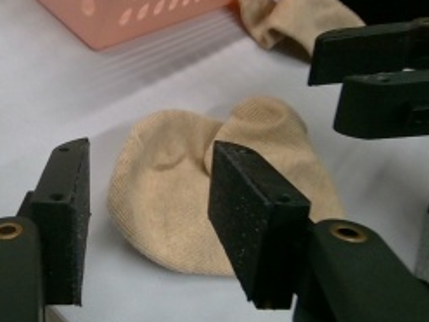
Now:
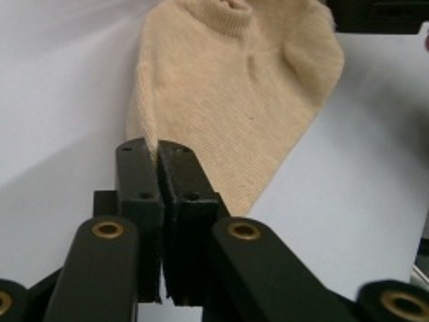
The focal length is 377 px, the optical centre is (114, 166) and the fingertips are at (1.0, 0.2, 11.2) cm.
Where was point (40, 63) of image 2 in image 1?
[78, 125]
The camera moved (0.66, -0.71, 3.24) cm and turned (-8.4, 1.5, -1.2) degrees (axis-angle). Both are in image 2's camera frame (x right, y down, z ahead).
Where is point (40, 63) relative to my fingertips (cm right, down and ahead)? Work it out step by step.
In image 1: (78, 125)
Lens distortion: small
With the camera's turn undone = (78, 125) rotated by (8.4, -1.5, 1.2) degrees = (68, 67)
Shift in x = 68 − 40 = 28 px
Pixels from centre = 68 − 114 = -46 px
Depth = (focal length × move right − pixels from centre × move ahead) / shift = (377 × 0.66 − (-46) × 3.24) / 28 = (248.82 − (-149.04)) / 28 = 397.86 / 28 = 14.2 cm
Right of the camera = (x − centre x) × depth / focal length = (40 − 114) × 14.2 / 377 = -2.8 cm
Down from the camera = (y − centre y) × depth / focal length = (63 − 166) × 14.2 / 377 = -3.9 cm
Offset = (right, down, depth) − fingertips = (-2.8, -3.9, 14.2) − (1.0, 0.2, 11.2) = (-3.8, -4.1, 3.0) cm
Between the fingers? no
